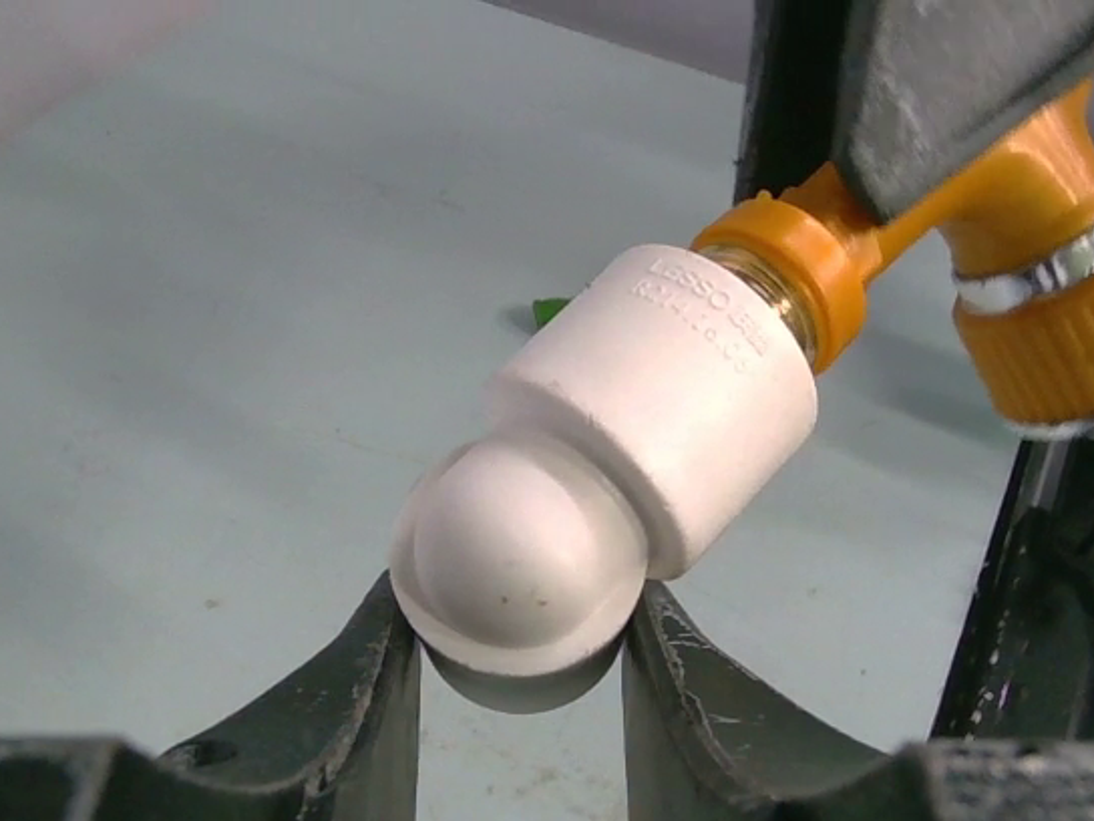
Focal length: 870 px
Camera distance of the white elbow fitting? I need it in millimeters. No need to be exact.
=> Approximately 103 mm
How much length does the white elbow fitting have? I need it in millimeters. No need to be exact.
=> Approximately 61 mm
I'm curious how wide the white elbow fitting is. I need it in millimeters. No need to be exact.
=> Approximately 34 mm
